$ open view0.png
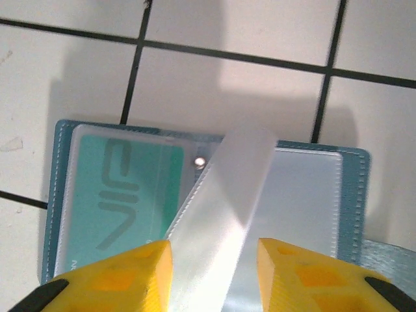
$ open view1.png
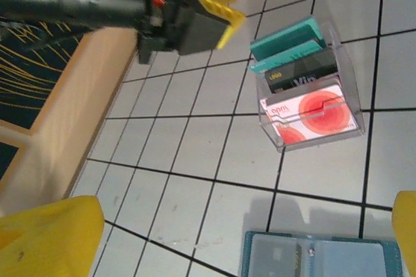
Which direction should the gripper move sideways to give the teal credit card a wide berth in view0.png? Right.
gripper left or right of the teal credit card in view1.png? Left.
